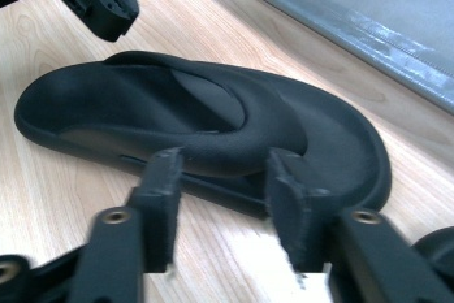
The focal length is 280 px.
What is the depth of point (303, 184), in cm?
7.7
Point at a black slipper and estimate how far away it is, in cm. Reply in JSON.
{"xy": [115, 109], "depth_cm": 19.9}
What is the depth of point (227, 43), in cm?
27.8
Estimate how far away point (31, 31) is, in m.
0.35
